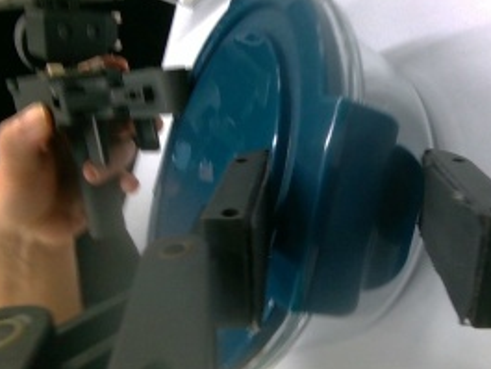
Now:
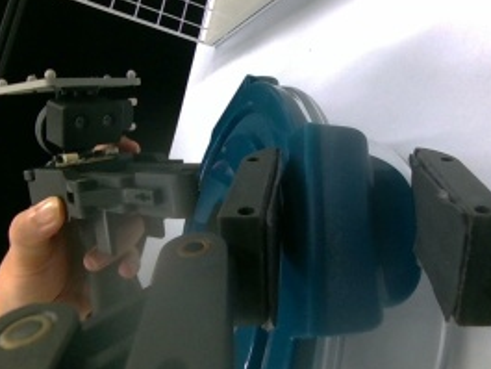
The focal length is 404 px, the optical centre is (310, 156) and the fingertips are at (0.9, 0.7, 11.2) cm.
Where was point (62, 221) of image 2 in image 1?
[49, 132]
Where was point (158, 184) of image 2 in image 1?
[147, 81]
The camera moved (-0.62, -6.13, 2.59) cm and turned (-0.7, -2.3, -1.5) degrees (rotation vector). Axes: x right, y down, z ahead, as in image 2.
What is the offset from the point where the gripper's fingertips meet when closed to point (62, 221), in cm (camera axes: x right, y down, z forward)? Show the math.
In image 1: (49, 132)
Lens distortion: small
With the camera's turn undone = (49, 132) rotated by (0.7, 2.3, 1.5) degrees = (72, 121)
Shift in y = 121 - 221 = -100 px
Pixels from centre = 121 - 156 = -35 px
Depth = (focal length * move down - pixels from centre * move ahead) / shift = (404 * (-6.13) - (-35) * 2.59) / (-100) = (-2476.52 - (-90.65)) / (-100) = -2385.87 / (-100) = 23.9 cm
Right of the camera = (x - centre x) * depth / focal length = (62 - 310) * 23.9 / 404 = -14.7 cm
Down from the camera = (y - centre y) * depth / focal length = (221 - 156) * 23.9 / 404 = 3.8 cm
From the fingertips = (right, down, depth) - fingertips = (-14.7, 3.8, 23.9) - (0.9, 0.7, 11.2) = (-15.6, 3.1, 12.7) cm
Would the fingertips close on that exact spot? no
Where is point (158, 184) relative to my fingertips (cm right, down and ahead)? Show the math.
In image 1: (147, 81)
Lens distortion: small
With the camera's turn undone = (147, 81) rotated by (0.7, 2.3, 1.5) degrees = (167, 73)
Shift in y = 73 - 184 = -111 px
Pixels from centre = 73 - 156 = -83 px
Depth = (focal length * move down - pixels from centre * move ahead) / shift = (404 * (-6.13) - (-83) * 2.59) / (-111) = (-2476.52 - (-214.97)) / (-111) = -2261.55 / (-111) = 20.4 cm
Right of the camera = (x - centre x) * depth / focal length = (158 - 310) * 20.4 / 404 = -7.7 cm
Down from the camera = (y - centre y) * depth / focal length = (184 - 156) * 20.4 / 404 = 1.4 cm
From the fingertips = (right, down, depth) - fingertips = (-7.7, 1.4, 20.4) - (0.9, 0.7, 11.2) = (-8.6, 0.7, 9.2) cm
Would the fingertips close on that exact spot? no
